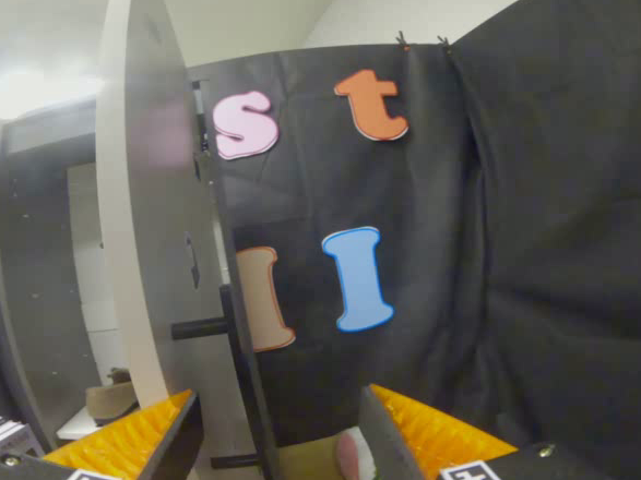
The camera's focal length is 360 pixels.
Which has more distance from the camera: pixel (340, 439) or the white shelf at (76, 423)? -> pixel (340, 439)
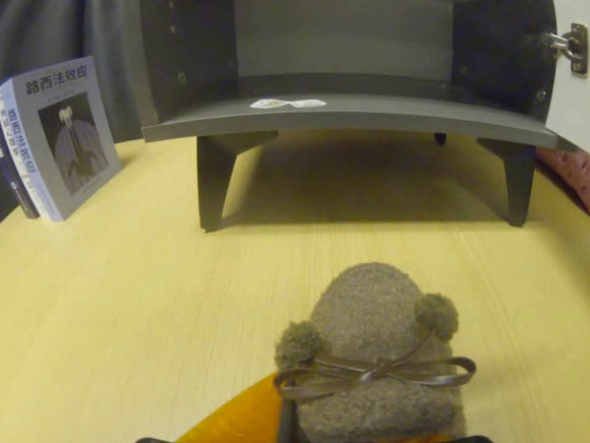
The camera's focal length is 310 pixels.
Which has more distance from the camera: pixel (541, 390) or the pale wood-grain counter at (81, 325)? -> pale wood-grain counter at (81, 325)
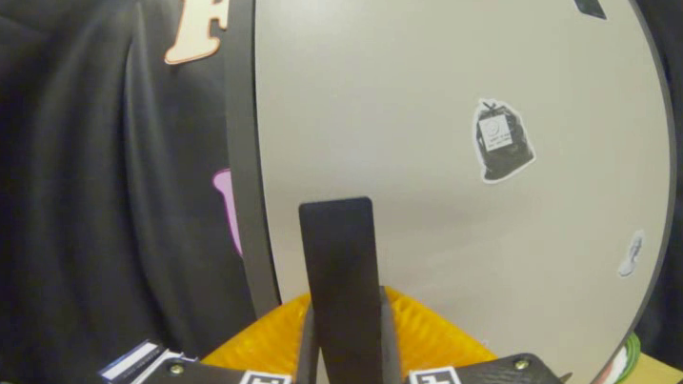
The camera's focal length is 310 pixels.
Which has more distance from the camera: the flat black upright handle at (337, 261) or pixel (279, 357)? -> flat black upright handle at (337, 261)
